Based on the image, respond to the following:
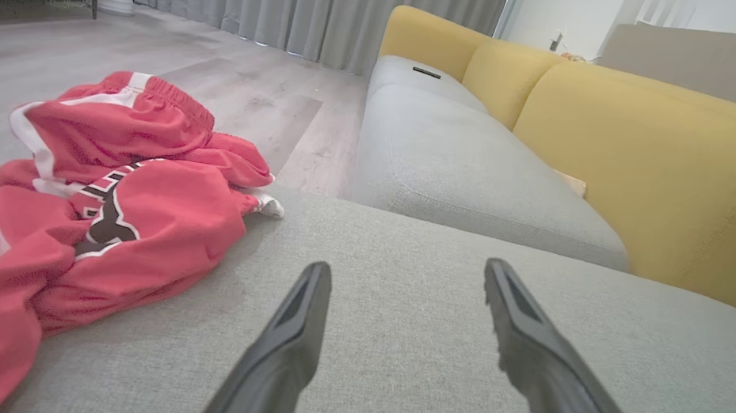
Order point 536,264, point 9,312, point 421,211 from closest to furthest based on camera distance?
point 9,312 < point 536,264 < point 421,211

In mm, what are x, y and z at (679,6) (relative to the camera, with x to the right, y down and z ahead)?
(1378, -897, 1614)

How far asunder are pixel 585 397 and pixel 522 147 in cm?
127.3

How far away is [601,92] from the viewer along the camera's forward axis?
1.14m

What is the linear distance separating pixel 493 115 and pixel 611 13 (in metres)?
0.70

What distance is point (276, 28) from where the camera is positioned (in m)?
3.65

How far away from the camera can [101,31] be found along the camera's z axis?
2.38 m

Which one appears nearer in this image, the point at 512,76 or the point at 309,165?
the point at 309,165

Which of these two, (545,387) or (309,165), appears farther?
(309,165)

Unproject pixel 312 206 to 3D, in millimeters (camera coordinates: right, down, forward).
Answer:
(-61, 1, 444)

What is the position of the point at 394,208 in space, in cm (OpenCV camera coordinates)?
(5.0, 0.4, 70.2)

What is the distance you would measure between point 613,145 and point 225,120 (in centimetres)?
144.4

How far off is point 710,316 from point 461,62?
262.7 cm

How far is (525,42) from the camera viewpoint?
2.70 meters

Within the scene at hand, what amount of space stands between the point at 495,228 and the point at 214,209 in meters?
0.55

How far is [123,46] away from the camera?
2.24 meters

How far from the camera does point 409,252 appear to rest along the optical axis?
40.1 centimetres

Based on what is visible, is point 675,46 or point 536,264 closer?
point 536,264

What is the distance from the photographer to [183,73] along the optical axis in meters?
2.13

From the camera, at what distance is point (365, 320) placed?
0.29 m

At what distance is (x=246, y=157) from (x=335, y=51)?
143.32 inches

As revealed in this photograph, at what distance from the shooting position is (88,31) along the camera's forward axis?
2305mm

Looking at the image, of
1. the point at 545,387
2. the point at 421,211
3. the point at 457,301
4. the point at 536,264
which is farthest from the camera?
the point at 421,211
